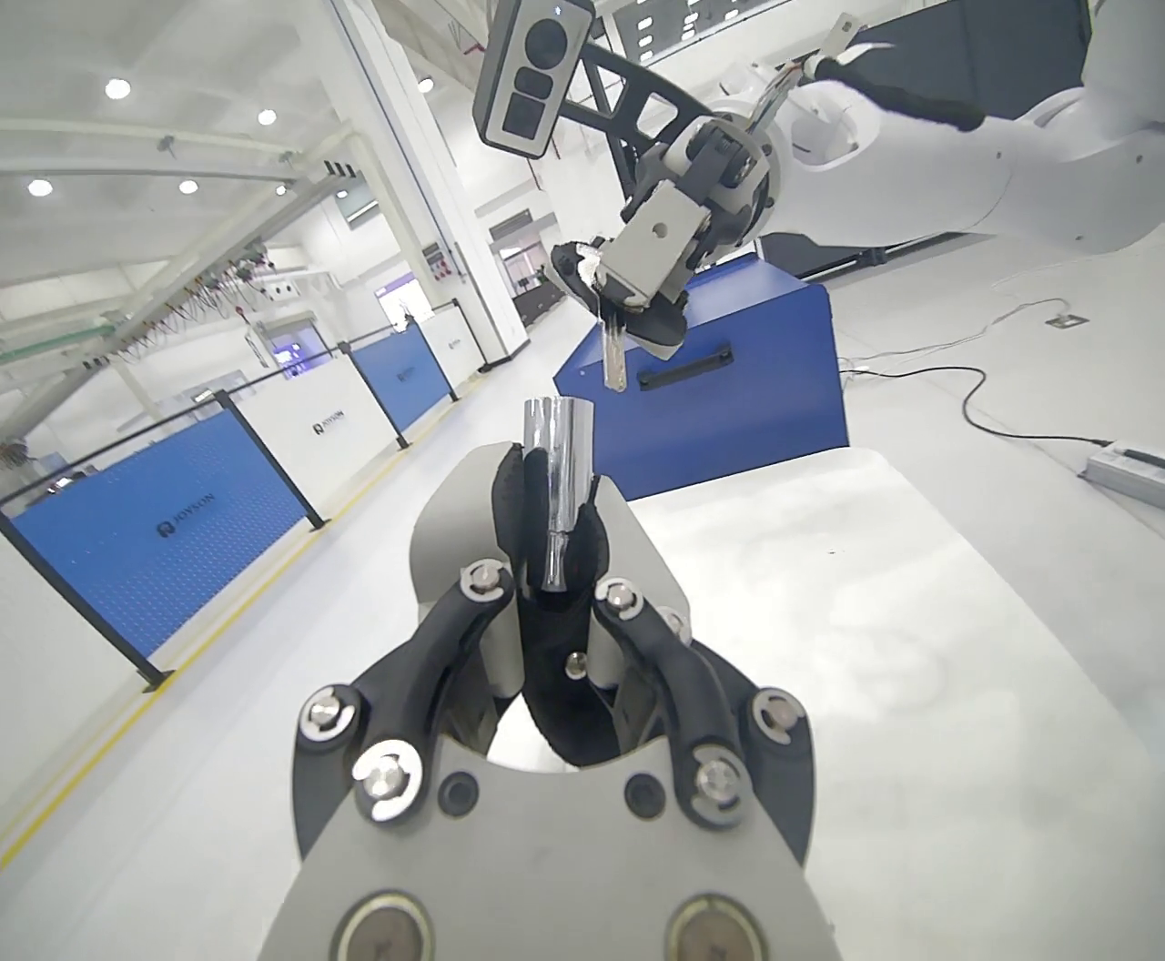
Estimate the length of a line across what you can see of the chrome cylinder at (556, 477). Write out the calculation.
Actual size ≈ 5.1 cm
Opposite edges: (555, 591), (558, 396)
Size in pixels = √((558 - 555)² + (591 - 396)²) = 195 px
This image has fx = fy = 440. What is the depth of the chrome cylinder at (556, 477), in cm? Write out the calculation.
Depth = focal length × actual size / size in pixels = 440 × 5.1 / 195 = 11.5 cm
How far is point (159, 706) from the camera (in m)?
2.006
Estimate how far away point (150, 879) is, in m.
1.136
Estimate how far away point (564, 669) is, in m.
0.107
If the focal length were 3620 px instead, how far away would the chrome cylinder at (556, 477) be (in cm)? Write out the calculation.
Depth = focal length × actual size / size in pixels = 3620 × 5.1 / 195 = 94.7 cm
